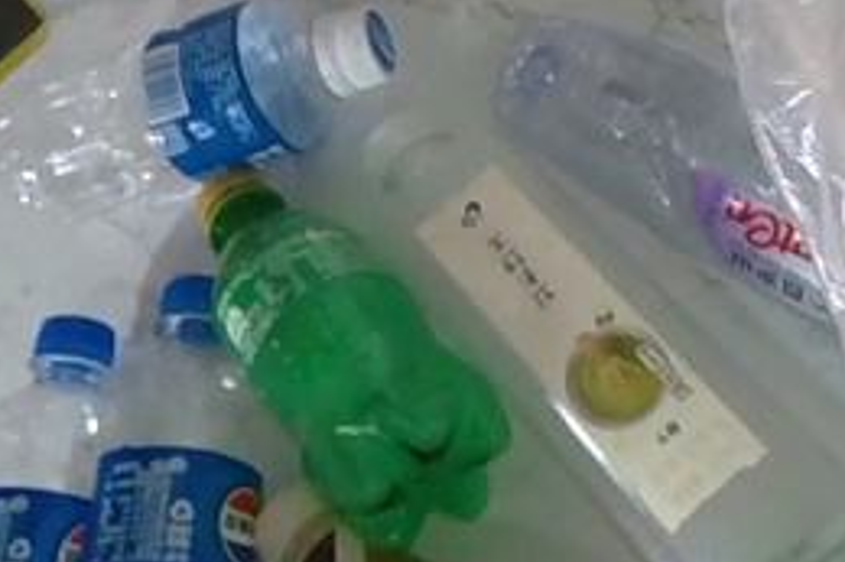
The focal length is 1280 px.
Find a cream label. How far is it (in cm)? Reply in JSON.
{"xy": [596, 342], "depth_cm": 36.1}
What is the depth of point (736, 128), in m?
0.38
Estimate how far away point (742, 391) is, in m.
0.34
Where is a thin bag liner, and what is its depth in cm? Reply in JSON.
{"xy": [807, 34], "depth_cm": 11.1}
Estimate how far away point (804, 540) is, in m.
0.32
